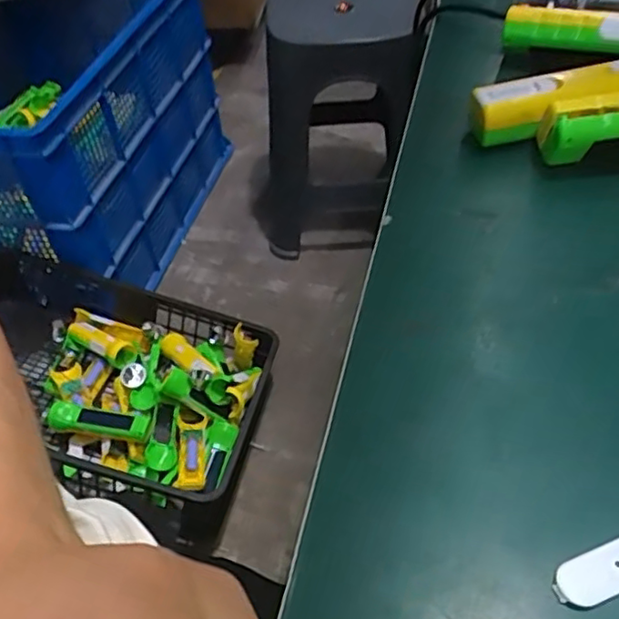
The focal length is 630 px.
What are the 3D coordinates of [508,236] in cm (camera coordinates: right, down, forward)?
(13.5, -4.9, 43.7)

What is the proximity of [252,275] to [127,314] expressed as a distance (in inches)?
13.97

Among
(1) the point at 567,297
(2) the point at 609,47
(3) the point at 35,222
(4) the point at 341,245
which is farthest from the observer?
(4) the point at 341,245

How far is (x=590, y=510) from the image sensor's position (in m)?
0.282

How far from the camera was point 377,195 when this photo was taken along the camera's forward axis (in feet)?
4.714

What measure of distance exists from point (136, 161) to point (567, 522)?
1289 mm

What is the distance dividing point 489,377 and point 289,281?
1160 mm

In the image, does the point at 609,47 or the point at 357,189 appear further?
the point at 357,189

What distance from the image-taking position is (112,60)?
4.090 feet

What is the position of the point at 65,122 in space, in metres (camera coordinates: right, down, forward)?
(-0.431, -0.328, 1.155)

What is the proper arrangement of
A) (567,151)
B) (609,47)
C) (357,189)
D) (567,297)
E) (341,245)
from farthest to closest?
(341,245) > (357,189) > (609,47) > (567,151) > (567,297)

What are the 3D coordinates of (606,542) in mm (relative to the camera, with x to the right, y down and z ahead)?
(131, 102, 271)

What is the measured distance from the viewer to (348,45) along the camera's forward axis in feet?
4.267

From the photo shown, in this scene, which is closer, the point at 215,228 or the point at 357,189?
the point at 357,189

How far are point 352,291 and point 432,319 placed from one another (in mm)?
1050

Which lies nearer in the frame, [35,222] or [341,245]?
[35,222]

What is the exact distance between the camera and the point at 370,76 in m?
1.338

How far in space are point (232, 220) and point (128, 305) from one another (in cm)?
49.4

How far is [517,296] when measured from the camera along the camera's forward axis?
1.285 ft

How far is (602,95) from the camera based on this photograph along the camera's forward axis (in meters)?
0.469

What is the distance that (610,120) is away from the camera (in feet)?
1.506

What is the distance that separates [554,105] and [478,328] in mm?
198

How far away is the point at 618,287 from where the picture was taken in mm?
389
